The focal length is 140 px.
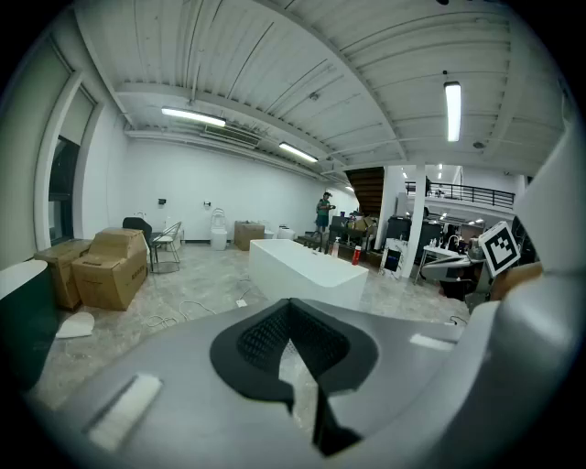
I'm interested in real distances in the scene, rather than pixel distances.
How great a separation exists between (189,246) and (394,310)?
4.06 meters

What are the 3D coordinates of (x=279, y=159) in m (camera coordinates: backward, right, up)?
(-3.786, -0.262, 2.129)

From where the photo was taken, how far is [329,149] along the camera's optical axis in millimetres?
3172

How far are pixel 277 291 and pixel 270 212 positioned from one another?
3.22m

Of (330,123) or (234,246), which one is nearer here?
(330,123)

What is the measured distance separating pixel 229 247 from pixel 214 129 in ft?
9.00

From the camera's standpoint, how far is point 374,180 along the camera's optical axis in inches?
159.17

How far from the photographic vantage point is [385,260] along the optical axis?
2.56m

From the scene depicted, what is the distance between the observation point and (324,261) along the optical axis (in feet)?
4.82

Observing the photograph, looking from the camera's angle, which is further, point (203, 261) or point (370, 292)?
point (203, 261)

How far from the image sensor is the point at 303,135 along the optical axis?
104.02 inches

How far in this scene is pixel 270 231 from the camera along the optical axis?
4.04 metres

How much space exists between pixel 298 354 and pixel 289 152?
4.39 meters

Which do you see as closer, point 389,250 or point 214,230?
point 389,250

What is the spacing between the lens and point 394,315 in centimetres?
133.9

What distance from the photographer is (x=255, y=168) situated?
374.9cm

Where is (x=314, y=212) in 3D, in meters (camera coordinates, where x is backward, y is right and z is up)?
(-5.518, 1.049, 0.819)

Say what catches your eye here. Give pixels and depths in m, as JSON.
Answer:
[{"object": "bathtub", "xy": [307, 272], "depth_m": 1.124}]
